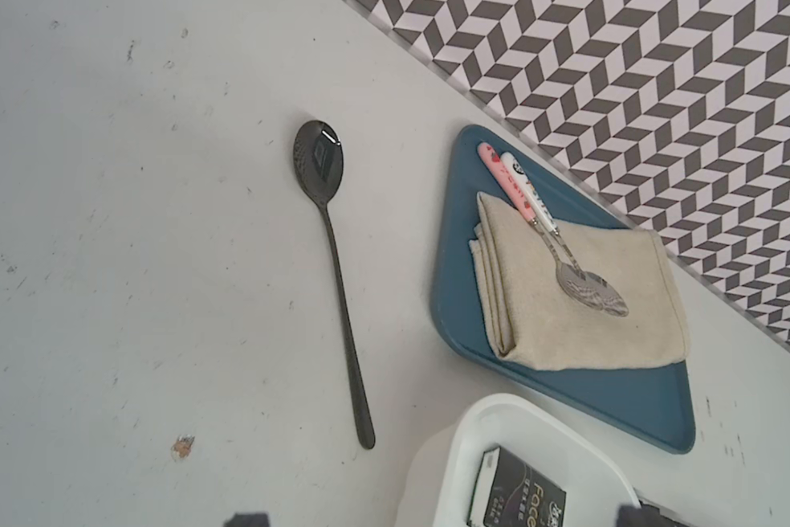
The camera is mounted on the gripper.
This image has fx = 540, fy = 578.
(1) how much left or right till im lined up with the black spoon @ (315, 152)
Use a full sentence.
Solution: To be in line with the black spoon @ (315, 152), the fingertips should slide 7 cm to the left.
(2) In image terms, is the beige cloth @ (545, 332) left of the end effector? Write 1 for yes and 0 for no.
Solution: 0
(3) Distance the end effector must still advance to draw even with the beige cloth @ (545, 332)? Use a full sentence.
Solution: The approach depth from the fingertips to the beige cloth @ (545, 332) is about 29 cm.
(4) Would the hand remain short of the black spoon @ (315, 152) following a 16 cm forward move along its axis? Write 1 for yes and 0 for no.
Solution: 1
